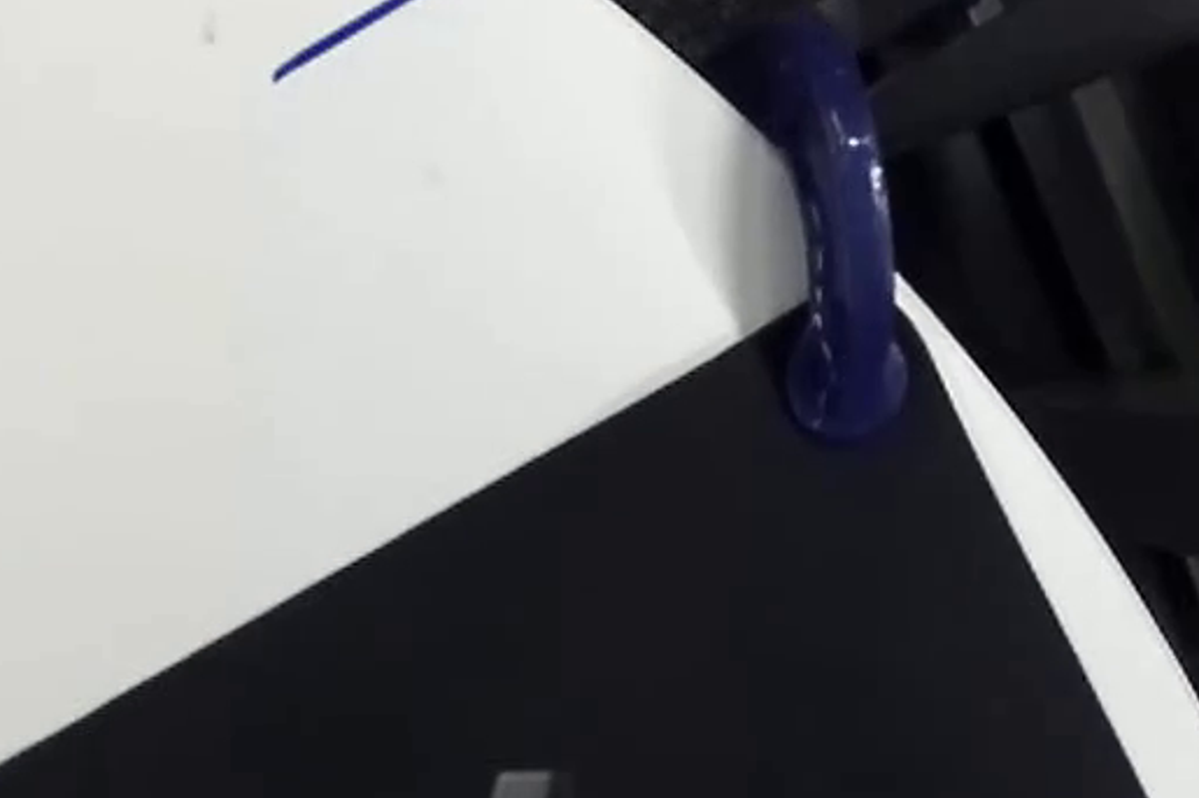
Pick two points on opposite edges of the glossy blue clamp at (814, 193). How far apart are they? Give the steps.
Real size ≈ 9.6 cm
Edge pixels: (777, 24), (868, 433)
Size in the image = √((868 − 777)² + (433 − 24)²) = 419 px
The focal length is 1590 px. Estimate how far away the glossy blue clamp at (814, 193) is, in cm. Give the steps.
Distance from the camera = focal length × real size / size in the image = 1590 × 9.6 / 419 = 36.4 cm
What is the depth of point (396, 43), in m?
0.362
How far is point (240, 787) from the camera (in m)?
0.384
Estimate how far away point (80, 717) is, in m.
0.376
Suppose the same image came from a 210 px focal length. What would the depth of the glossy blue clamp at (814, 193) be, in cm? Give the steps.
Distance from the camera = focal length × real size / size in the image = 210 × 9.6 / 419 = 4.8 cm
